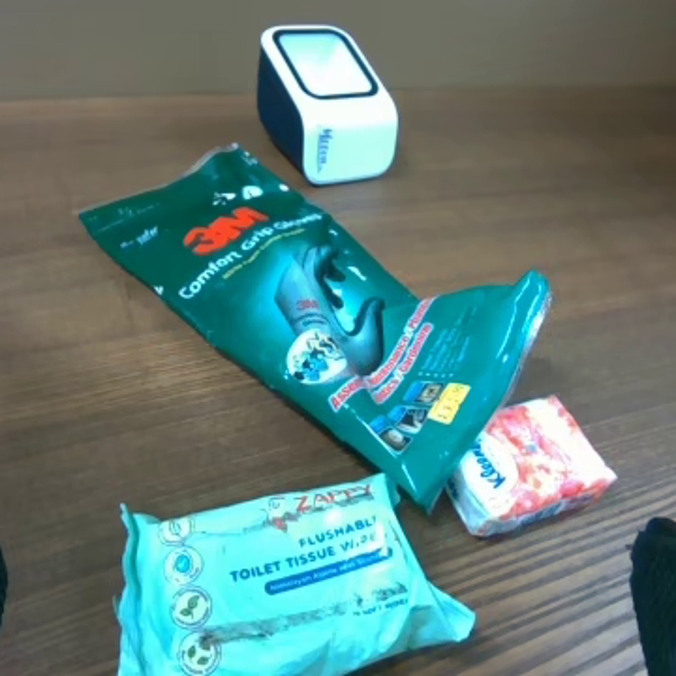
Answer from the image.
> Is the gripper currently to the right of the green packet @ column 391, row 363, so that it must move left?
No
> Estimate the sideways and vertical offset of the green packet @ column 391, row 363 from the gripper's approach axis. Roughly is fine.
It's 1 inch right and 3 inches down in the gripper's frame.
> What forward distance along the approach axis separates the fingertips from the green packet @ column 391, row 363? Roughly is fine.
The green packet @ column 391, row 363: 9 inches.
